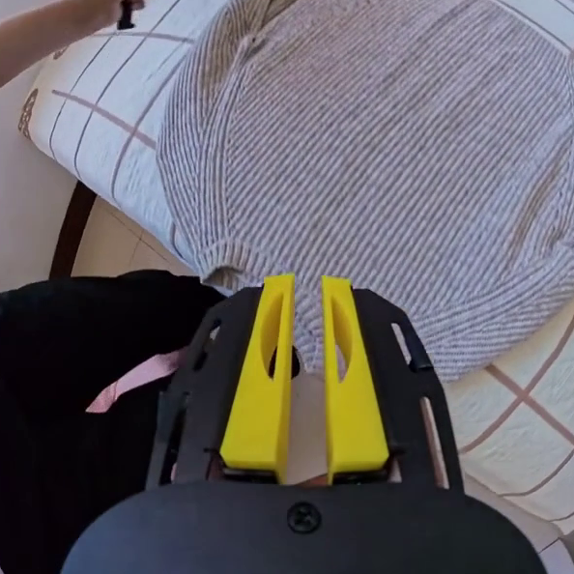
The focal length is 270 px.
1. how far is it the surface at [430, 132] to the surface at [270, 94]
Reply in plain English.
The segment joining the surface at [430, 132] and the surface at [270, 94] has a length of 176 mm.
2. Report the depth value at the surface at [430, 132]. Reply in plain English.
Along the camera's viewing axis, the surface at [430, 132] is 226 mm out.
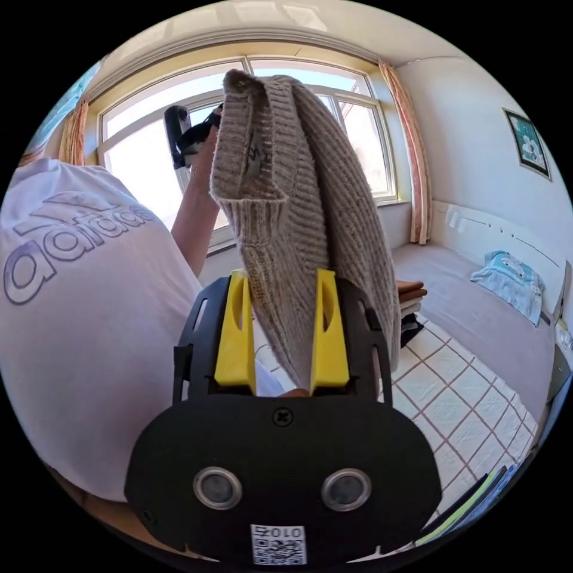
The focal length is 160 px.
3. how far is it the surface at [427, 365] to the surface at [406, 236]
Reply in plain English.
The segment joining the surface at [427, 365] and the surface at [406, 236] has a length of 1900 mm.
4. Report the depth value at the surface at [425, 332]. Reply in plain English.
Along the camera's viewing axis, the surface at [425, 332] is 773 mm out.
